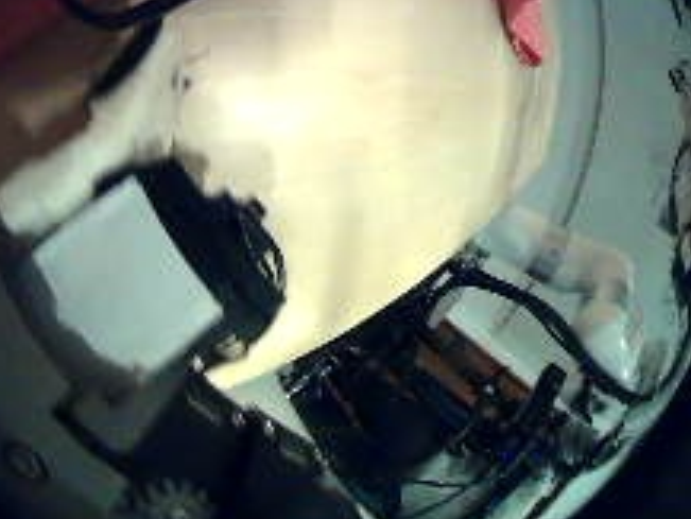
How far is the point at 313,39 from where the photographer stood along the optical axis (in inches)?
2.16

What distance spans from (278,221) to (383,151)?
5.8 cm

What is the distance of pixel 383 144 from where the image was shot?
0.10 meters

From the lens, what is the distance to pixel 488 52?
123mm

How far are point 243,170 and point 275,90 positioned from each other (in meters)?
0.03

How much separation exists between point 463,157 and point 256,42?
0.541 feet

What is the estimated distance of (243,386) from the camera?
0.594 feet

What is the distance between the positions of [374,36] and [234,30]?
5.6 cm

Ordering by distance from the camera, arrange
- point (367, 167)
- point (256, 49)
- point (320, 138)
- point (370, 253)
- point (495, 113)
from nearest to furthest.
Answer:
1. point (256, 49)
2. point (320, 138)
3. point (367, 167)
4. point (370, 253)
5. point (495, 113)

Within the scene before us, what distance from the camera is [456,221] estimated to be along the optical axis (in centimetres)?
21.9

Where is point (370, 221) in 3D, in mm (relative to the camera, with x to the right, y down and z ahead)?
(14, -20, 130)

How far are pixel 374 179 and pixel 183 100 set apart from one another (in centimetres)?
8.9

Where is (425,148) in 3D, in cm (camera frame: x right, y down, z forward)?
(4.7, -5.9, 12.6)

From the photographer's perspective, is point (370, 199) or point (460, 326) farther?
point (460, 326)

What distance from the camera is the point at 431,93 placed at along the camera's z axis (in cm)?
10.5

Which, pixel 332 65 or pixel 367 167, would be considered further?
pixel 367 167

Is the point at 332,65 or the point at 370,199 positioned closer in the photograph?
the point at 332,65

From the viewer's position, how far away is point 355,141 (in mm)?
91

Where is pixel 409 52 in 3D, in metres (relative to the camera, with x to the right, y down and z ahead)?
(0.034, -0.087, 0.081)

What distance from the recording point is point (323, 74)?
65 mm

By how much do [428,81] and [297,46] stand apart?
7.7 centimetres

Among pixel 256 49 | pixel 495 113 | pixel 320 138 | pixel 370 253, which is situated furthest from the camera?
pixel 495 113

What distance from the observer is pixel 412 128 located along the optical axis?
11.0 centimetres
